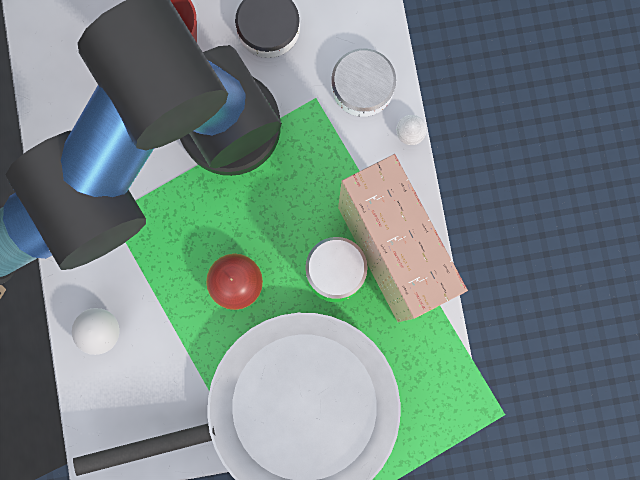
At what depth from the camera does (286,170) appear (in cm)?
120.0

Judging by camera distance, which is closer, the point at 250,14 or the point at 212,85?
the point at 212,85

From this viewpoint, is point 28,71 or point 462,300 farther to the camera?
point 462,300

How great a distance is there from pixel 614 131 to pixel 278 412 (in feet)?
4.23

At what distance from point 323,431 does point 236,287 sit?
21.9 cm

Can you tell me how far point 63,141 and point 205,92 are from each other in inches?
6.92

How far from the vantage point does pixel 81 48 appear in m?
0.85

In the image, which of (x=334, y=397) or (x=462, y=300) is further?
(x=462, y=300)

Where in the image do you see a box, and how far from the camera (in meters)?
(398, 240), 0.979 meters

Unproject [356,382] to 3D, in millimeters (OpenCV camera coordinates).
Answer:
(47, 184, 1166)

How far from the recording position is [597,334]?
2.05 metres

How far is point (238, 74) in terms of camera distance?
1074 millimetres

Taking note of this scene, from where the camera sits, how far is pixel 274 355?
116.9 cm

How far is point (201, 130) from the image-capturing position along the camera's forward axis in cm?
101.5

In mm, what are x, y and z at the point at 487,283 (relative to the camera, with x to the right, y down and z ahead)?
(383, 99, 2067)

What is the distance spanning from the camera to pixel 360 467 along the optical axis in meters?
1.14

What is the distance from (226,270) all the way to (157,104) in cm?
34.2

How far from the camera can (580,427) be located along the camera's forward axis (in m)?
2.03
